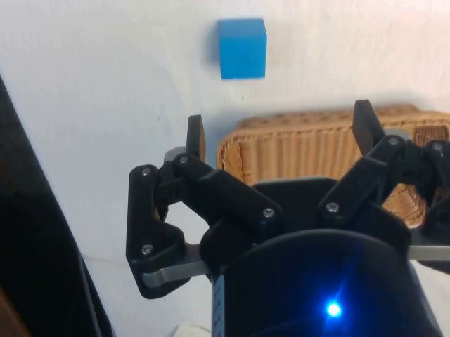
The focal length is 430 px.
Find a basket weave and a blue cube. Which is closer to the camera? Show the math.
Basket weave: pixel (291, 145), depth ≈ 57.9 cm
Blue cube: pixel (242, 36), depth ≈ 44.8 cm
Compare the depths: 44.8 < 57.9
Answer: blue cube
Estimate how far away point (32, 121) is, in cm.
56.3
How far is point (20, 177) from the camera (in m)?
1.56
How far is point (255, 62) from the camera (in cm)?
46.3
